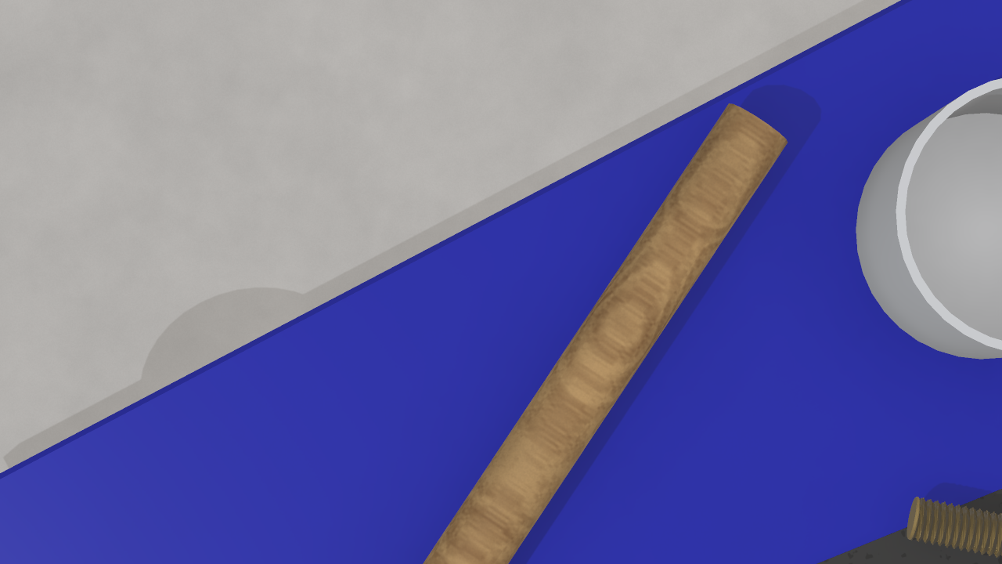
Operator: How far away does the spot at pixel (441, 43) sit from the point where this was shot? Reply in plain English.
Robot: It's about 169.3 centimetres away.
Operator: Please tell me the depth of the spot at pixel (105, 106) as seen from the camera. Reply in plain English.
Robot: About 169.2 centimetres.
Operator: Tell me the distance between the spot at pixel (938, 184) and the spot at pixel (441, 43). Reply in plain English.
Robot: ~67.7 centimetres
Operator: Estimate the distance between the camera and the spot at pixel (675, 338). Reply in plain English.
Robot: Its depth is about 105.4 centimetres.
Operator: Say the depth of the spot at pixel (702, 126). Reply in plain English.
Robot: Somewhere near 105.7 centimetres.
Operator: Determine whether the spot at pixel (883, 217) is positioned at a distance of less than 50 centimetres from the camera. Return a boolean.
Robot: false
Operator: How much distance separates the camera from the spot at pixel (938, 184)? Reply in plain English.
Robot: 105.2 centimetres from the camera.
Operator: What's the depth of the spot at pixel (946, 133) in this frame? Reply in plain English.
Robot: 105.3 centimetres.
